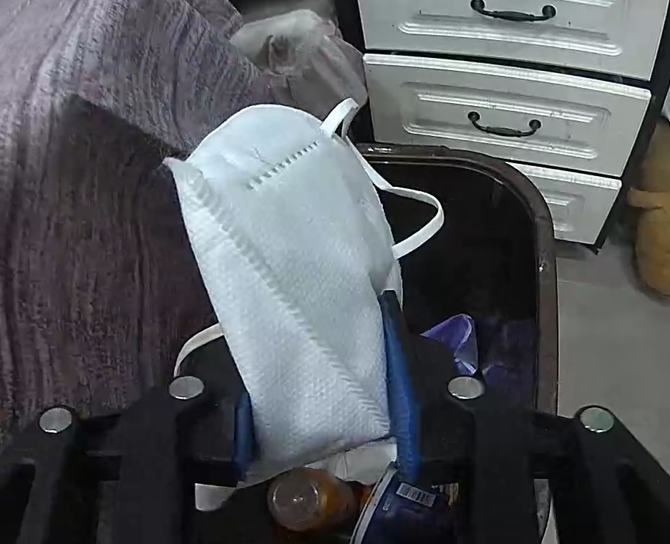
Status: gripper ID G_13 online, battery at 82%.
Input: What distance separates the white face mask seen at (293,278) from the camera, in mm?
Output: About 84 mm.
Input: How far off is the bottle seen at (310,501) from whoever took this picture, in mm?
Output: About 333 mm.
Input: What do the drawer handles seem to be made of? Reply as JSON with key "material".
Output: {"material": "metal"}
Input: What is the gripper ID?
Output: The gripper ID is G_13.
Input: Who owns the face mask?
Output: I can't tell from the photo who owns the mask.
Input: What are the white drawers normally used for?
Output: Storing things
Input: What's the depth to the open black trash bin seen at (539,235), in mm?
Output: About 243 mm.
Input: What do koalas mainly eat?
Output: Eucalyptus leaves
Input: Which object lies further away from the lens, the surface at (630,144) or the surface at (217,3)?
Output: The surface at (630,144).
